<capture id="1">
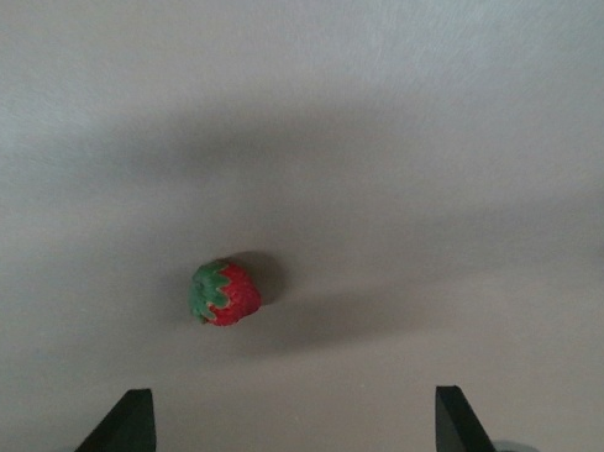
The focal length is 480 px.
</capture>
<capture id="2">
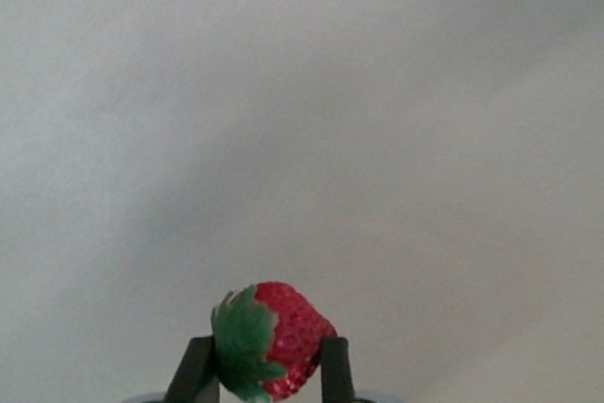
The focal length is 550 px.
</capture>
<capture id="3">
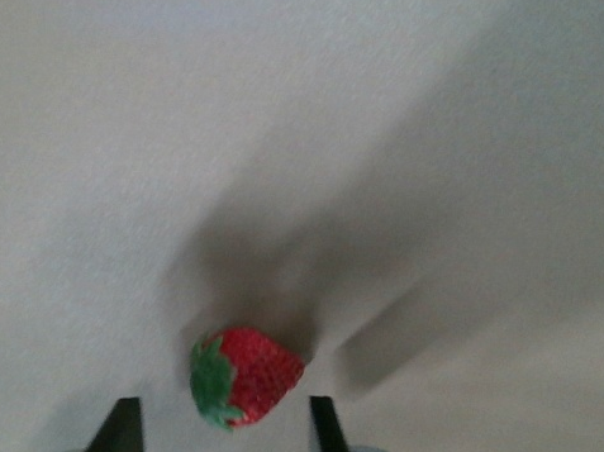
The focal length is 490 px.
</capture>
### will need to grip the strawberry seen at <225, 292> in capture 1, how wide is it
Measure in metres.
0.032

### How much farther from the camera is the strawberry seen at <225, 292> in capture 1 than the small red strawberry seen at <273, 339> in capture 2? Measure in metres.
0.078

